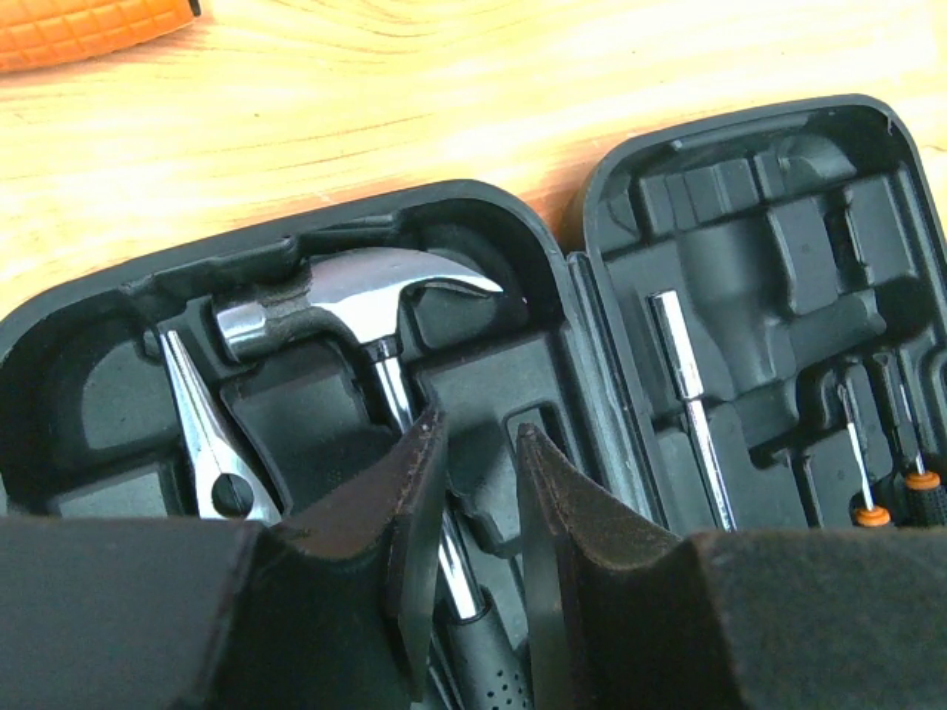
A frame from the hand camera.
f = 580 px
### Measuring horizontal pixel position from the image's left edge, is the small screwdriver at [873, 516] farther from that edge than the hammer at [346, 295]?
yes

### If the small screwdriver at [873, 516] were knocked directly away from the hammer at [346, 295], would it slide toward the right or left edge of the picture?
right

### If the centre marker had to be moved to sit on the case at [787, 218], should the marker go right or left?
right

